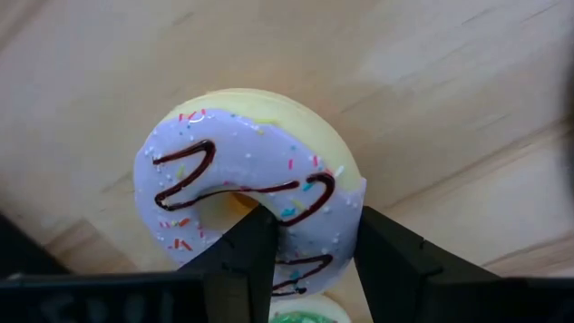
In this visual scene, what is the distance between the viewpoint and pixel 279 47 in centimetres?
10.8

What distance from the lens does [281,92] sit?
0.377 feet

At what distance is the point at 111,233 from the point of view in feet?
0.483

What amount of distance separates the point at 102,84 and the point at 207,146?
0.213 ft

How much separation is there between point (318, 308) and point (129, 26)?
150mm

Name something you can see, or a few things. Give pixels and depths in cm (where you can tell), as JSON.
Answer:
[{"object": "lilac donut", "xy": [232, 152], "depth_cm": 8.4}, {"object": "ring", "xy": [309, 201]}]

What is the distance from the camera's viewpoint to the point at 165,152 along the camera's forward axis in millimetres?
89

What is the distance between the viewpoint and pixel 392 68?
0.109m

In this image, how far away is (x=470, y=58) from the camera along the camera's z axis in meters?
0.106

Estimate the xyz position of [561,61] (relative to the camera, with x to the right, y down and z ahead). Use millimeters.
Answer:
(100, -36, 105)

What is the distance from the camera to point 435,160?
12.3 centimetres

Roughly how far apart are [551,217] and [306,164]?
0.127 m

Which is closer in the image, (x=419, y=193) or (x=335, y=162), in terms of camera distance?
(x=335, y=162)

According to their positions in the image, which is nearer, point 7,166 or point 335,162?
point 335,162

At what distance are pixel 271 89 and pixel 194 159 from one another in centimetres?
4.4

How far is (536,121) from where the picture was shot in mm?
114

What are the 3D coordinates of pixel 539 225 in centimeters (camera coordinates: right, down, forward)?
(11.7, 3.0, 13.3)
